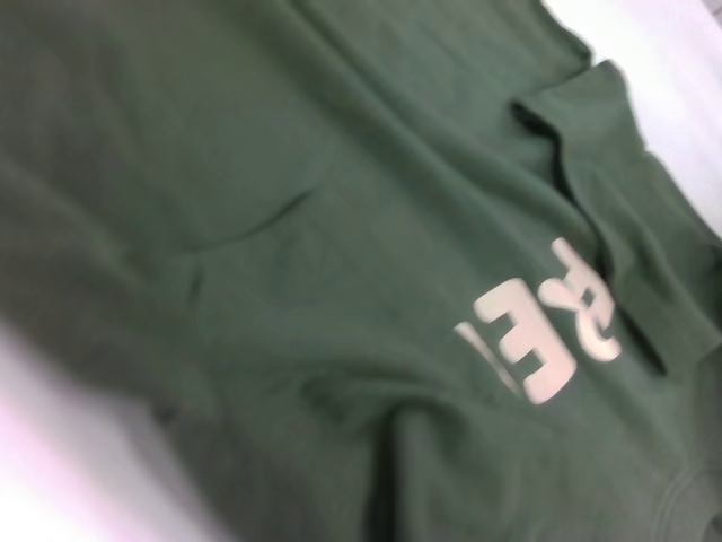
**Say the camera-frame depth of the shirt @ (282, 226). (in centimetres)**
About 23.9 centimetres.

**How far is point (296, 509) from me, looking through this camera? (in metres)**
About 0.194 metres.

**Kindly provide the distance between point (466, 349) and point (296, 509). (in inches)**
About 4.3 inches.

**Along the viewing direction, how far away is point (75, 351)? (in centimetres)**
About 17.6 centimetres.

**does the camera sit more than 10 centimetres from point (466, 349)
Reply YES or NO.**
YES.

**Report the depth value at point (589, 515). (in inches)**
About 10.2 inches.

